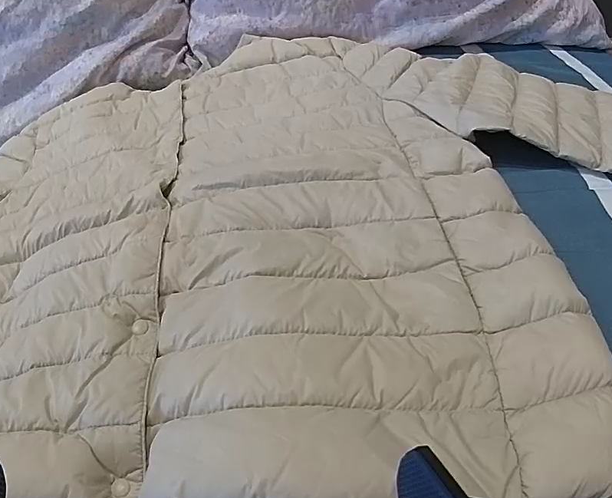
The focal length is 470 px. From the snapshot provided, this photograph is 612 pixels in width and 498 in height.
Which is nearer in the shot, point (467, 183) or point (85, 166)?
point (467, 183)

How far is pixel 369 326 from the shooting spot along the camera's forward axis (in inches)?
9.98

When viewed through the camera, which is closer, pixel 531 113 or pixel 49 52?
pixel 531 113

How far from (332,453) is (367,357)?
60mm

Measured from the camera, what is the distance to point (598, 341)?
0.219 meters

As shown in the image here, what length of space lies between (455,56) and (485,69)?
0.109m

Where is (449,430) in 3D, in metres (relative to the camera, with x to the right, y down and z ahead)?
(0.071, 0.081, 0.206)

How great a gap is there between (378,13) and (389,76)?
133mm

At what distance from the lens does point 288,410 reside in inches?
8.20

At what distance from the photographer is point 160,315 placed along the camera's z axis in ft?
0.912

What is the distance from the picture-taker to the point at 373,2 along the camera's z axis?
1.764 ft

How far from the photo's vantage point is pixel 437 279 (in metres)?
0.276

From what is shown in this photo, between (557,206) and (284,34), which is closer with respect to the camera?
(557,206)

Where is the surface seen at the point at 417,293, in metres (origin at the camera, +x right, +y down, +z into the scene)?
(0.065, 0.024, 0.270)

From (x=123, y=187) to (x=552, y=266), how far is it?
1.087ft

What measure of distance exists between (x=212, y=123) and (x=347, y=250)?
24.0cm

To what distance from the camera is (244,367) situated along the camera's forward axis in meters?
0.229

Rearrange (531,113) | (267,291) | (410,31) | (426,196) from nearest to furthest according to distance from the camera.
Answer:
(267,291) < (426,196) < (531,113) < (410,31)

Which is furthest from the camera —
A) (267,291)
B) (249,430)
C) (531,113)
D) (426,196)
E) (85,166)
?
(85,166)

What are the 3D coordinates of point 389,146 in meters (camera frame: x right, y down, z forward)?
(0.070, -0.084, 0.380)

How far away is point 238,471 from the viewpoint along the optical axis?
184mm

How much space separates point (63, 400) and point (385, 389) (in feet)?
0.577

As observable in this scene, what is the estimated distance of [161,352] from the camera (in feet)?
0.851
